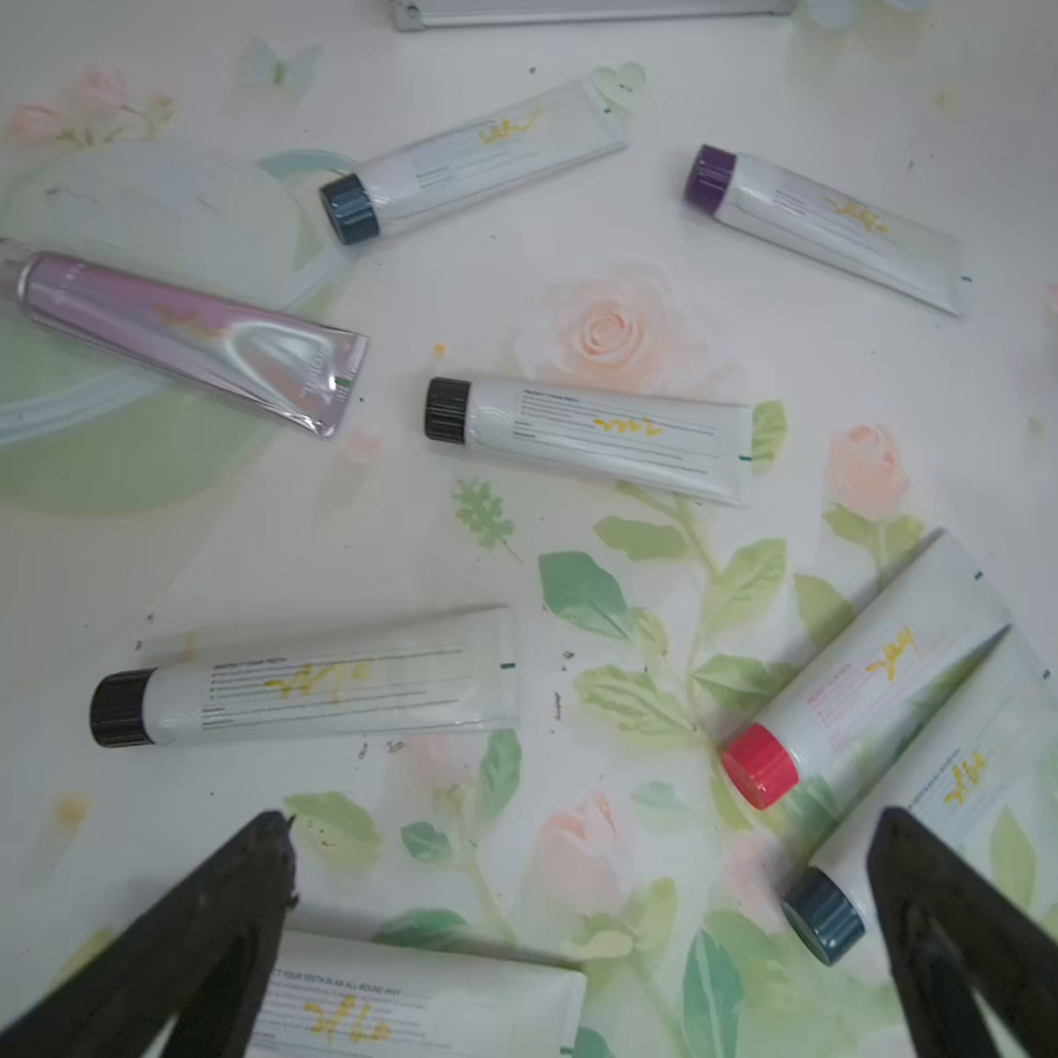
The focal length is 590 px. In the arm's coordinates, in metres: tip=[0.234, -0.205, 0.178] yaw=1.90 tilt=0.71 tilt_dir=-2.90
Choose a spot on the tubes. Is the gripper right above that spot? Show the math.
Tubes: at (584, 439)
Going straight down, the gripper lands at: (563, 737)
Gap right in the picture ~ 0.008 m
Gap up in the picture ~ 0.125 m
Picture right, in the arm's axes = (cos(yaw), sin(yaw)) = (cos(1.90), sin(1.90)) = (-0.323, 0.946)
Picture up, in the arm's axes = (-sin(yaw), cos(yaw)) = (-0.946, -0.323)
Move = gap right * picture right + gap up * picture up = 0.008 * (-0.323, 0.946) + 0.125 * (-0.946, -0.323) = (-0.121, -0.033) m
New position = tip + move = (0.234, -0.205) + (-0.121, -0.033) = (0.113, -0.238) m
Length of the move = sqrt((-0.121)**2 + (-0.033)**2) = 0.125 m
Lined up (within 0.02 m)? 0.125 >= 0.02, so no
